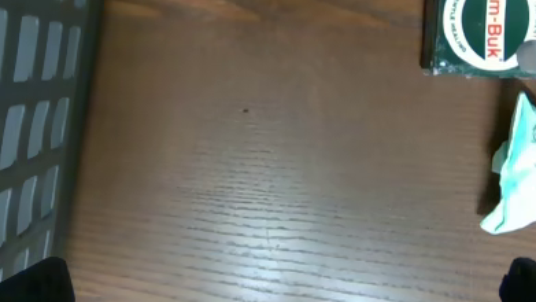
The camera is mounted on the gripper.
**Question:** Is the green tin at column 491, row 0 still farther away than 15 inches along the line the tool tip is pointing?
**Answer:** no

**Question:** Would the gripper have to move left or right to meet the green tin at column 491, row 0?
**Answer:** right

